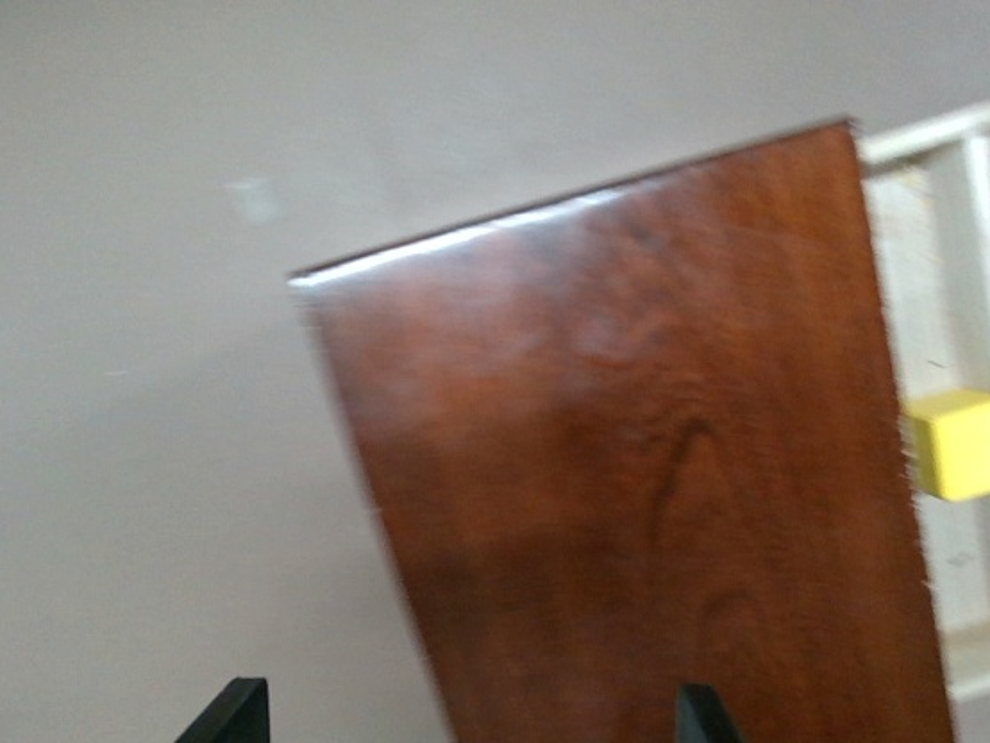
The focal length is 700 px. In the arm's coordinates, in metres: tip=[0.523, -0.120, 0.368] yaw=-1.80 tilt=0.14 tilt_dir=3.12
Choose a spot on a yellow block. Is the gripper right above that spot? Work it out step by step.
Yellow block: pixel (971, 447)
Going straight down, the gripper lands at: (485, 490)
Offset right in the image ≈ 0.274 m
Offset up in the image ≈ -0.002 m
Image right, in the arm's axes = (cos(yaw), sin(yaw)) = (cos(-1.80), sin(-1.80)) = (-0.227, -0.974)
Image up, in the arm's axes = (-sin(yaw), cos(yaw)) = (0.974, -0.227)
Move = offset right × image right + offset up × image up = 0.274 × (-0.227, -0.974) + (-0.002) × (0.974, -0.227) = (-0.064, -0.266) m
New position = tip + move = (0.523, -0.120) + (-0.064, -0.266) = (0.459, -0.386) m
Distance to move = √((-0.064)² + (-0.266)²) = 0.274 m
Lined up (within 0.02 m)? 0.274 ≥ 0.02, so no
